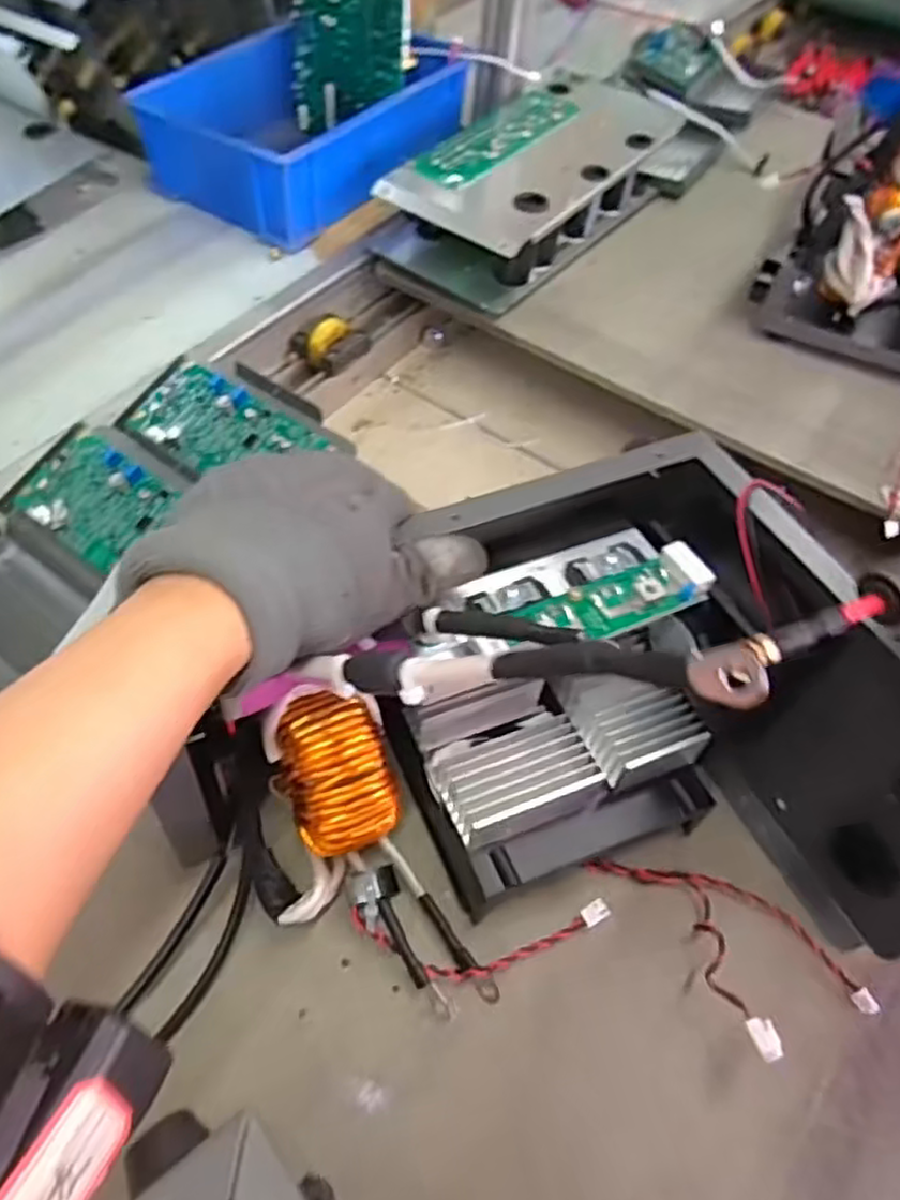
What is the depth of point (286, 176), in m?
0.724
